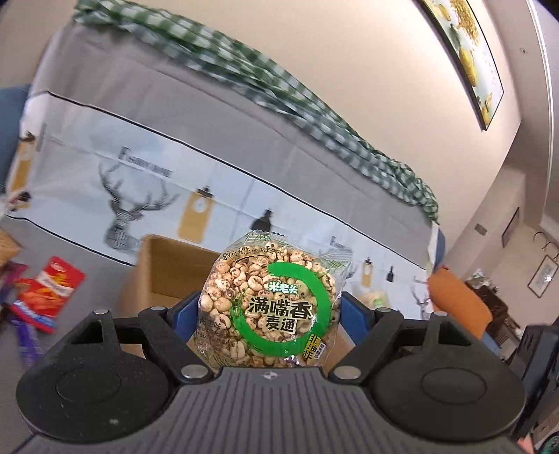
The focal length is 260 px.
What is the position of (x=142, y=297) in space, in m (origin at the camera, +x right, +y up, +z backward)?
(-0.120, -0.061, -0.216)

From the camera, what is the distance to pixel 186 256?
339 millimetres

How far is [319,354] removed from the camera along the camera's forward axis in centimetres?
12.0

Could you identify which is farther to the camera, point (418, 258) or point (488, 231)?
point (488, 231)

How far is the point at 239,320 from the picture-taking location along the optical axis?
0.375 ft

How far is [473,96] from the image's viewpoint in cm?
98.4

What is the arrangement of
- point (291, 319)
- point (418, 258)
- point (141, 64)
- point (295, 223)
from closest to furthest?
point (291, 319)
point (141, 64)
point (295, 223)
point (418, 258)

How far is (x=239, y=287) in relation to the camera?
120 mm

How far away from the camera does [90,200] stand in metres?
0.422

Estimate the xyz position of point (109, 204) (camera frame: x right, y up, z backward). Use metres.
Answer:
(-0.325, 0.055, -0.449)

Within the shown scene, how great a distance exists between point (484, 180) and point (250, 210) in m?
1.890

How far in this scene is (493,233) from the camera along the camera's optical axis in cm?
227.3

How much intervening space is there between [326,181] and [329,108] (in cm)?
27.7

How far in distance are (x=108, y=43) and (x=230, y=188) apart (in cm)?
44.7

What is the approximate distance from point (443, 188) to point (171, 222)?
4.677ft

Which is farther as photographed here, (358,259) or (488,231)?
(488,231)

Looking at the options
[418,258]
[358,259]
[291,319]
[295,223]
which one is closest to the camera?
[291,319]

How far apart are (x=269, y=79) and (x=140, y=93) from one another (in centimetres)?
30.1

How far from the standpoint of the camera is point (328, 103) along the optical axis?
0.781 metres

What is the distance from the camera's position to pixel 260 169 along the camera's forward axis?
0.614 m

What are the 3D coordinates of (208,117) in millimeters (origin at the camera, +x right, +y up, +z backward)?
(-140, 250, -521)

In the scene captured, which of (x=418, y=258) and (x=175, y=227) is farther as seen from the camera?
(x=418, y=258)

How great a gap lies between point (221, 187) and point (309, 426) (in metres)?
0.569
